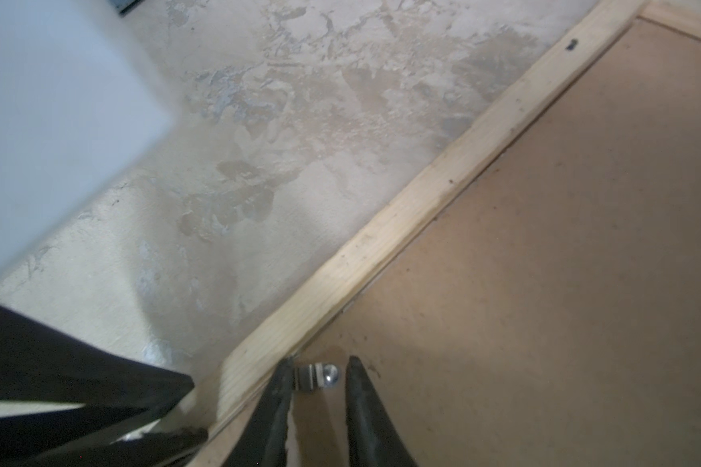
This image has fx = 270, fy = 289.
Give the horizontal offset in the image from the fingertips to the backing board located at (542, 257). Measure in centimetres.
Right: 8.5 centimeters
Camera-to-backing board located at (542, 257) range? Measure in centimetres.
10.2 centimeters
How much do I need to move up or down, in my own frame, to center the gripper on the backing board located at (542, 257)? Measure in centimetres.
Up: 3.1 centimeters
